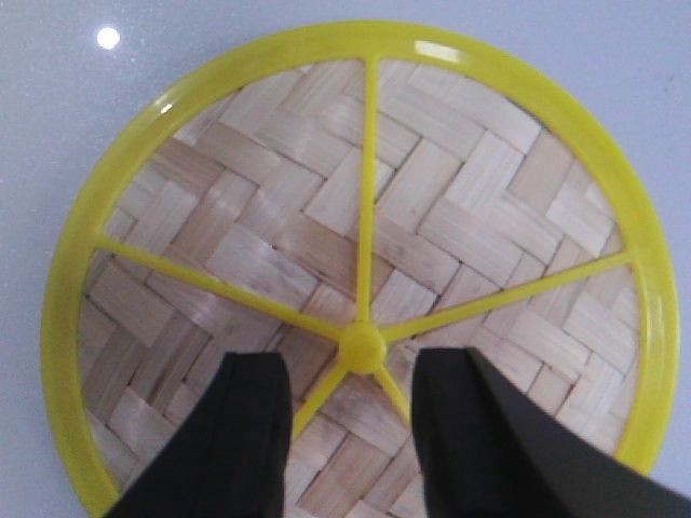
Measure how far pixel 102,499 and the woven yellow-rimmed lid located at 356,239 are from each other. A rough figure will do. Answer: 12 centimeters.
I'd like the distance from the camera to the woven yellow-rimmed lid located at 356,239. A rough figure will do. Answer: 17 centimeters.
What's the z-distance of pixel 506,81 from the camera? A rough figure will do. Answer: 19 centimeters.
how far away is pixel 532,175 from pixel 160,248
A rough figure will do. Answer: 13 centimeters.
